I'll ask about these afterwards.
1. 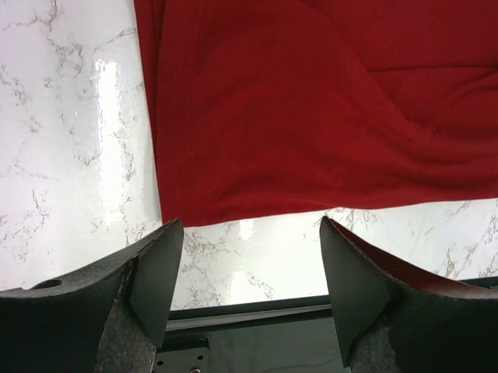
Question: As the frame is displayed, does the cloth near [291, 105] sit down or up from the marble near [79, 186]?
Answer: up

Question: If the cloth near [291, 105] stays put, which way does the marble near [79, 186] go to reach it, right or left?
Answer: right

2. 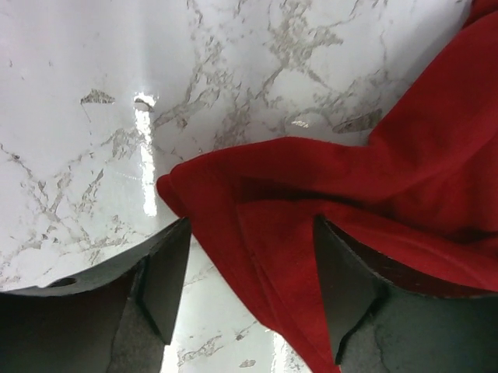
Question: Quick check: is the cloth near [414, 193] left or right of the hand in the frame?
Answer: right

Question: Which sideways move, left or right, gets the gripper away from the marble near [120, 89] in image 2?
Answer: right

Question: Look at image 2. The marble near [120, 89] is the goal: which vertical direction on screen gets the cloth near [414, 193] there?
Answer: up

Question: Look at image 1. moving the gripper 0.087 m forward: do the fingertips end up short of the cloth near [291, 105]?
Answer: Yes

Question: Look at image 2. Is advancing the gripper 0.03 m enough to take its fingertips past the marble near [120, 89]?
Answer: No

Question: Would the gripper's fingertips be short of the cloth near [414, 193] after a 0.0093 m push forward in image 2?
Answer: Yes

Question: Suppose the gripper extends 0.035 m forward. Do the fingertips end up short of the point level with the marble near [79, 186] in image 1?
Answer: Yes

